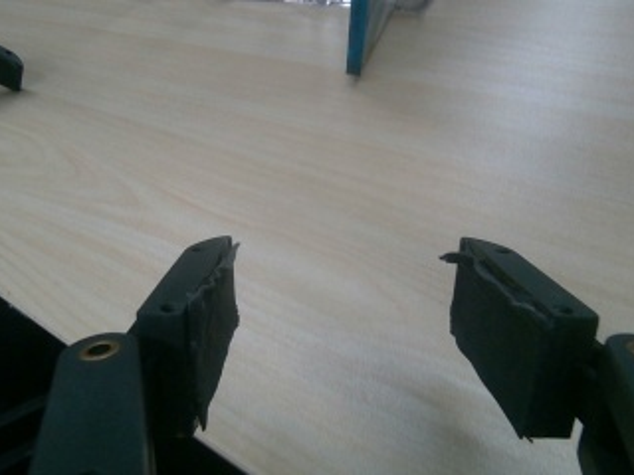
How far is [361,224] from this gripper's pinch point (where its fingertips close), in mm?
61

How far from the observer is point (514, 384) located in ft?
0.247

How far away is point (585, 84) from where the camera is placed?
0.209m

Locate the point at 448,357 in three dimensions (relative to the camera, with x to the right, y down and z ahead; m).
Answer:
(0.041, 0.037, 0.134)

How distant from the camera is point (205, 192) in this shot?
0.196m

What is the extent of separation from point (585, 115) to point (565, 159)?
32mm

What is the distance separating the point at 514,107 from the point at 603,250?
3.34 inches

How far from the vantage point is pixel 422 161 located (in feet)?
0.622

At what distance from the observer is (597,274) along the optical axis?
0.145 metres

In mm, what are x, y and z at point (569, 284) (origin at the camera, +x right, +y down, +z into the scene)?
(83, 15, 144)

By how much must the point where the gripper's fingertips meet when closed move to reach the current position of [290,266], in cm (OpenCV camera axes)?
(-1.6, 0.4, 5.0)

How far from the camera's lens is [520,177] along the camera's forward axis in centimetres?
17.7

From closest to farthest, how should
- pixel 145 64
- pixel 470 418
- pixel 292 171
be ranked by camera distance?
pixel 470 418, pixel 292 171, pixel 145 64

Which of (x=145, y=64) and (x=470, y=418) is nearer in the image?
(x=470, y=418)

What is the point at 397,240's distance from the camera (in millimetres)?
164

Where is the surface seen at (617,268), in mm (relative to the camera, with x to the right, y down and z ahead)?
(100, 10, 146)

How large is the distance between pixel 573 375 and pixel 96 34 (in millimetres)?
377

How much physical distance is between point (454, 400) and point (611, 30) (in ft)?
0.738

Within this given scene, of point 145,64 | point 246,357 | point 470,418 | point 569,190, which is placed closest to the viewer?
point 470,418

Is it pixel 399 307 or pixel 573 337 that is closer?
pixel 573 337

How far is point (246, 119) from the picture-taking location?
0.745 ft

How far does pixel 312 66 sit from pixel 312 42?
0.093 ft

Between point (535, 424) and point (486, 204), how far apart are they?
0.111 meters

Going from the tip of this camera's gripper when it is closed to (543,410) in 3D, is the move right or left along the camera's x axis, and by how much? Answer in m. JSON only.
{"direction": "right", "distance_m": 0.031}

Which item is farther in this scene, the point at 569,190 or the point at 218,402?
the point at 569,190

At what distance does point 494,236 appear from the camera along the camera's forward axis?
0.160 m

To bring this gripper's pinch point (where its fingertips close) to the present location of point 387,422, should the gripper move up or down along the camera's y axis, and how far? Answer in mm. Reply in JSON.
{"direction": "down", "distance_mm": 47}
